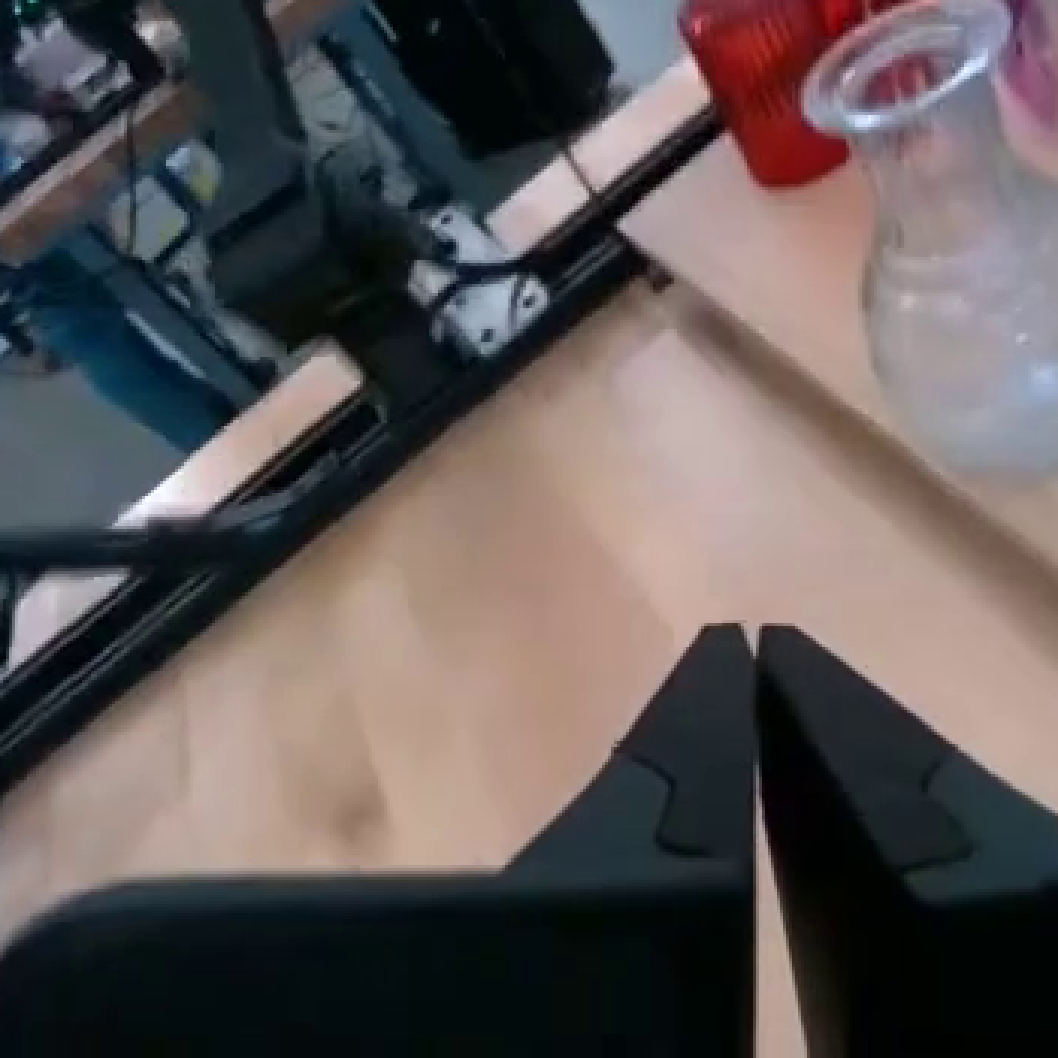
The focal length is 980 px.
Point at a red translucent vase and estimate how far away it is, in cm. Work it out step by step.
Location: (754, 25)
Endpoints: (714, 94), (829, 40)
Span in the image = √((829 - 714)² + (94 - 40)²) = 127 px
True span ≈ 5.4 cm
Distance = focal length × true span / span in the image = 980 × 5.4 / 127 = 41.7 cm
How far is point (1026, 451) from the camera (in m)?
0.29
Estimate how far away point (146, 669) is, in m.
0.56
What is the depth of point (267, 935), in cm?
3.5
